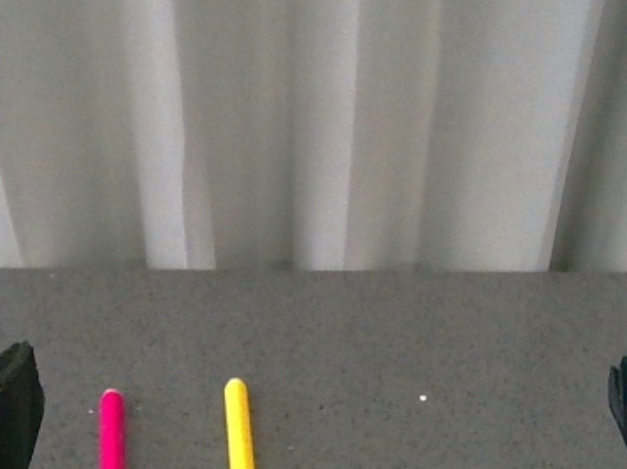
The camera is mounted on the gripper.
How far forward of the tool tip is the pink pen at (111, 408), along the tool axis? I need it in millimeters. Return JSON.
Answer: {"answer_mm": 273}
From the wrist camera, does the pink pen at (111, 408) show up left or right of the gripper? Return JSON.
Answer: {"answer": "left"}
